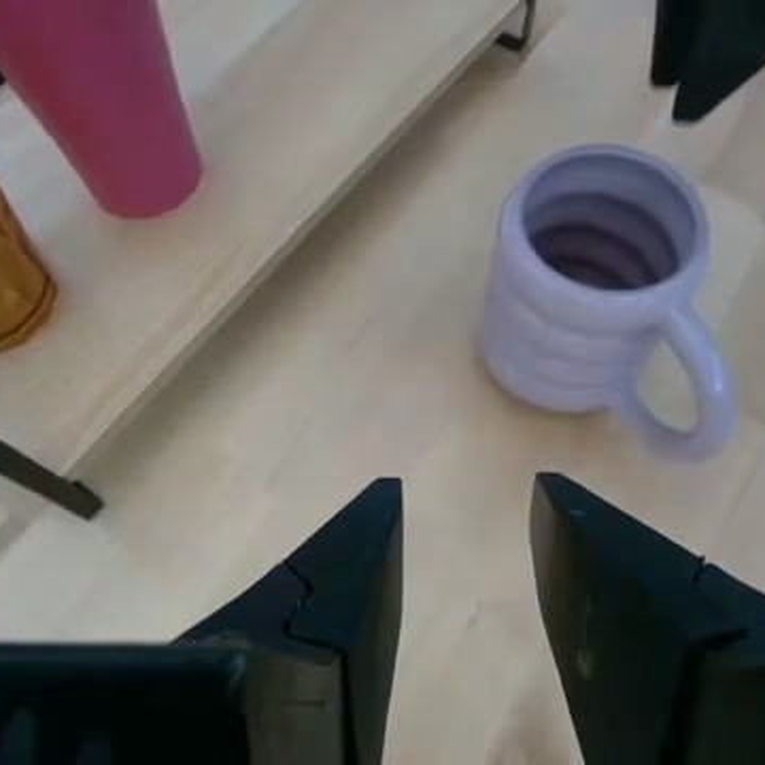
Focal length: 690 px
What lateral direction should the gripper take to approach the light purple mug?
right
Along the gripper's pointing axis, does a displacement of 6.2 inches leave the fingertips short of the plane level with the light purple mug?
yes
